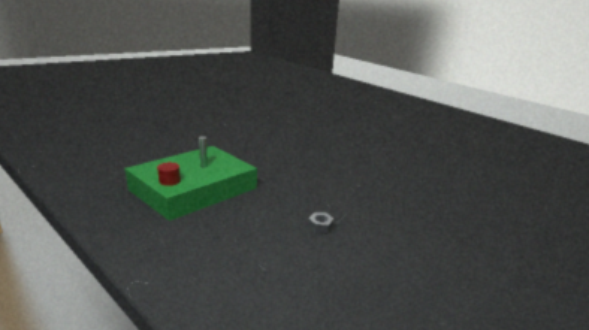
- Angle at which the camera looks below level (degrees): 24 deg
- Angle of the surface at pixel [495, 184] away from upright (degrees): 90 deg
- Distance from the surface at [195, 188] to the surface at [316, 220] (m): 0.15 m
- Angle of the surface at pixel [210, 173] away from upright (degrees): 88 deg
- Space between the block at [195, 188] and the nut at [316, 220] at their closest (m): 0.11 m
